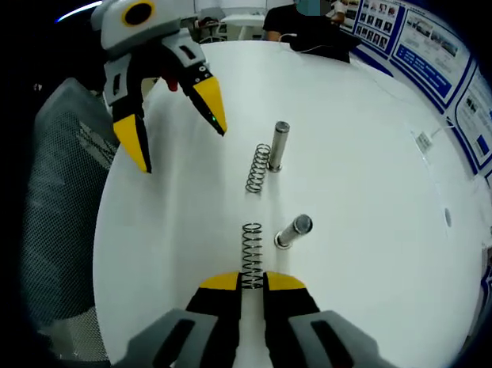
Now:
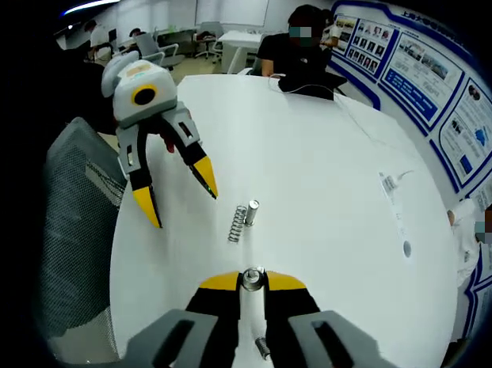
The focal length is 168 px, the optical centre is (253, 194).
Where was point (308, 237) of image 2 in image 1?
[352, 188]
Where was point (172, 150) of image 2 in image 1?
[174, 89]
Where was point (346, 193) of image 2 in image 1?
[383, 143]
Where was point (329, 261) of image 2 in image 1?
[379, 221]
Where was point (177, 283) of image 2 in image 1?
[171, 257]
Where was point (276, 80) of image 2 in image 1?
[286, 44]
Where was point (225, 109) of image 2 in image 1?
[235, 65]
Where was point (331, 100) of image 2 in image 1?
[347, 62]
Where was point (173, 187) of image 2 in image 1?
[173, 135]
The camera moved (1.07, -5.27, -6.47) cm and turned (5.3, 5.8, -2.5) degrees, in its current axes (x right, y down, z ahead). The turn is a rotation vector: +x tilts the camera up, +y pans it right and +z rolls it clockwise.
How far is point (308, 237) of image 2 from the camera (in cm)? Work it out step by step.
In image 1: (352, 188)
Lens distortion: too large to triangulate
Depth ≈ 24.3 cm
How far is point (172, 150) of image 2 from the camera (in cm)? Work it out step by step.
In image 1: (174, 89)
Lens distortion: too large to triangulate
Depth ≈ 22.0 cm
